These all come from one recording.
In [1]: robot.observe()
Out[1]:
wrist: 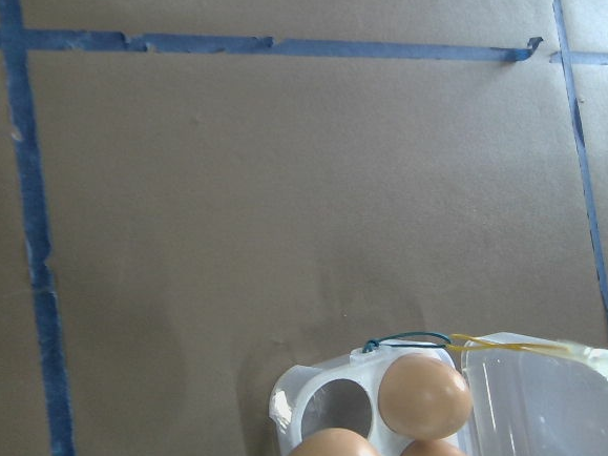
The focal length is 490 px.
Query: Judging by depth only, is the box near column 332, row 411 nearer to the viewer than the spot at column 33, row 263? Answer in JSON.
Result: {"estimate": false}
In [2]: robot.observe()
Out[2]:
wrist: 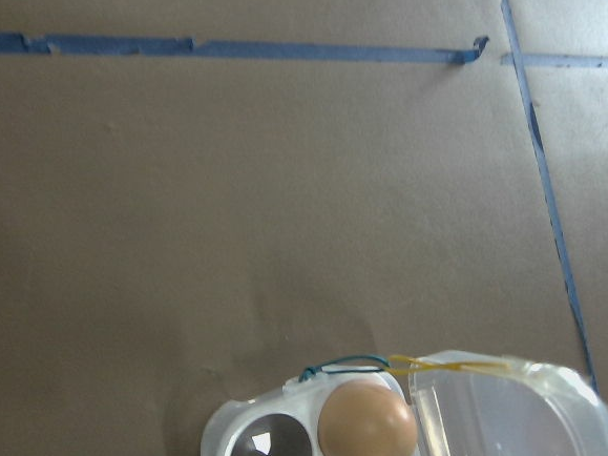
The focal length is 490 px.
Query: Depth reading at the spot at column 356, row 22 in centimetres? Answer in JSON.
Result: {"estimate_cm": 32.1}
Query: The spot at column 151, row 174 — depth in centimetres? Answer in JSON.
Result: {"estimate_cm": 24.5}
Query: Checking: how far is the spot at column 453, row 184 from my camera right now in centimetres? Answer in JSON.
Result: {"estimate_cm": 34.1}
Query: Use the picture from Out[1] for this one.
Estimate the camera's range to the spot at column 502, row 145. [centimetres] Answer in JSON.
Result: {"estimate_cm": 36.0}
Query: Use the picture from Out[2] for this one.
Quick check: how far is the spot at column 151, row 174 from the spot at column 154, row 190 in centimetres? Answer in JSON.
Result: {"estimate_cm": 0.8}
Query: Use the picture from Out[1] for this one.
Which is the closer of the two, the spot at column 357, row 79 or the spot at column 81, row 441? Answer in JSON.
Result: {"estimate": "spot at column 81, row 441"}
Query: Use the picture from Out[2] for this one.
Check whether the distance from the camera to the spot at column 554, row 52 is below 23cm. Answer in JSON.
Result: {"estimate": false}
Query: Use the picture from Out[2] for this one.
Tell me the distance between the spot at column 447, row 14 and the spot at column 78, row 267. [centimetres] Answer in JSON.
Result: {"estimate_cm": 30.8}
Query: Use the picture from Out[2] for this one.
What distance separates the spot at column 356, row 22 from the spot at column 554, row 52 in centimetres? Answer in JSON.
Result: {"estimate_cm": 20.7}
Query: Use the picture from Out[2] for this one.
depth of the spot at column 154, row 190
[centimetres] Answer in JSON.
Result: {"estimate_cm": 24.5}
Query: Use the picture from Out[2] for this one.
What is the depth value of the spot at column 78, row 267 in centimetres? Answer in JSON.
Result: {"estimate_cm": 22.3}
